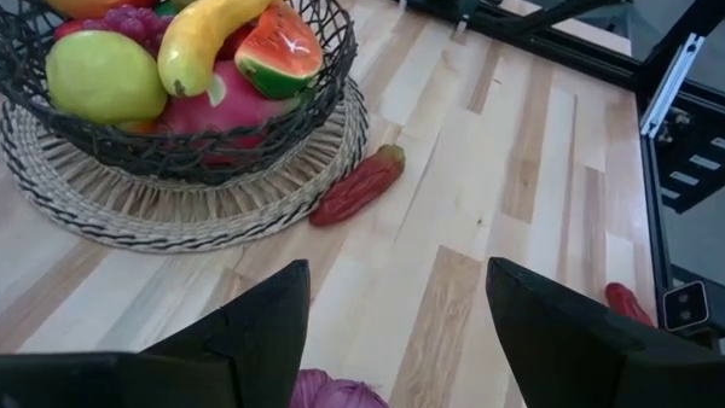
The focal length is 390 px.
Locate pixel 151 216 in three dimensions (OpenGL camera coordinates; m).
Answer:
(-0.193, -0.012, -0.355)

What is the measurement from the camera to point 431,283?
0.370m

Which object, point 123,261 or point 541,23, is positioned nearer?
point 123,261

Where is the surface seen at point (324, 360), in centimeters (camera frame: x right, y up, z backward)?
(-3.1, -12.6, -31.1)

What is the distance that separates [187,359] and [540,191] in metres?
0.480

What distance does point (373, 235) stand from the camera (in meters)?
0.390

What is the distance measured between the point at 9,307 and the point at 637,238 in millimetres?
614

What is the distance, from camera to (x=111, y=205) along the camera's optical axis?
1.157 feet

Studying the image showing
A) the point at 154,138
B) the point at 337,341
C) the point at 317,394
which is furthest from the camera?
the point at 337,341

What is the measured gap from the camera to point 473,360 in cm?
33.3

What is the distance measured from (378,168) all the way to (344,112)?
0.110 m

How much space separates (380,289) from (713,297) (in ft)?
1.000

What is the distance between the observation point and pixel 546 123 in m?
0.552

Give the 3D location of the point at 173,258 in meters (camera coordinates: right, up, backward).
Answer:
(-0.165, -0.048, -0.338)

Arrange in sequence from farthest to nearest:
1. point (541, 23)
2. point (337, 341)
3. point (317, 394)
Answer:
point (541, 23)
point (337, 341)
point (317, 394)

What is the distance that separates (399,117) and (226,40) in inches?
9.19

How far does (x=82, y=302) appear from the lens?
30.4 cm

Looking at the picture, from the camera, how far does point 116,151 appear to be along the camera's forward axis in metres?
0.296

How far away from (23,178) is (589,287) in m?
0.554

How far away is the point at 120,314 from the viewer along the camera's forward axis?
0.304 metres

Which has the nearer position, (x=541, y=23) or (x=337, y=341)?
(x=337, y=341)

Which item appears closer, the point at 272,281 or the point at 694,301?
the point at 272,281

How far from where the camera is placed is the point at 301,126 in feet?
1.160
